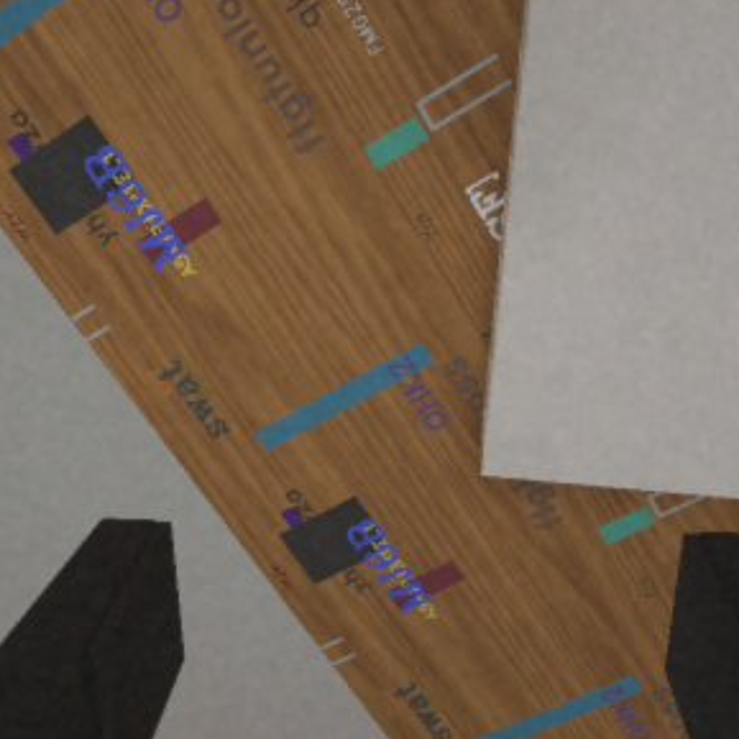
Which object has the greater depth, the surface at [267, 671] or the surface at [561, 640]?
surface at [267, 671]

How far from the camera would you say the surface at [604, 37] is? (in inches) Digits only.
8.7

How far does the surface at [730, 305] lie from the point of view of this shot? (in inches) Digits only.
9.7

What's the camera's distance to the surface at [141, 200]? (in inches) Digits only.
11.1

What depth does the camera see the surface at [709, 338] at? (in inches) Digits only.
9.9

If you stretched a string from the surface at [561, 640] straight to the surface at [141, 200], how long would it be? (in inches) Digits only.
9.0

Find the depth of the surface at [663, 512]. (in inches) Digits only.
11.9

